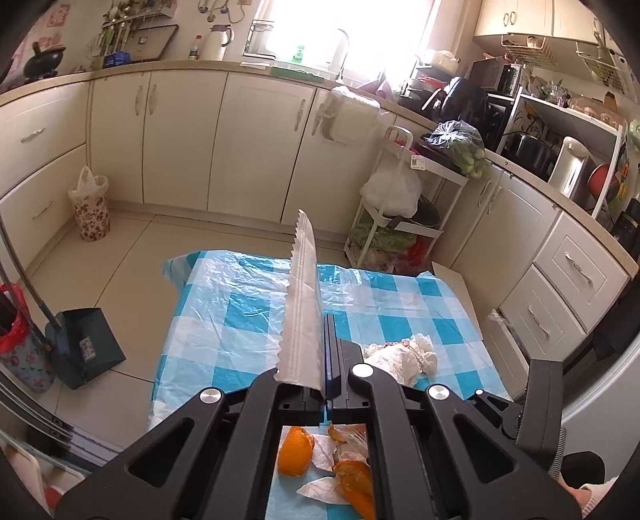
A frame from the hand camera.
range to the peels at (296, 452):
166 mm
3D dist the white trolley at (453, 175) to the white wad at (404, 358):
861 mm
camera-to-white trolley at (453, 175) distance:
830 mm
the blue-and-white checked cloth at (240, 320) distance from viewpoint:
289 mm
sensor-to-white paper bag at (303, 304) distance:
93 mm
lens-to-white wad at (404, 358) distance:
237 mm
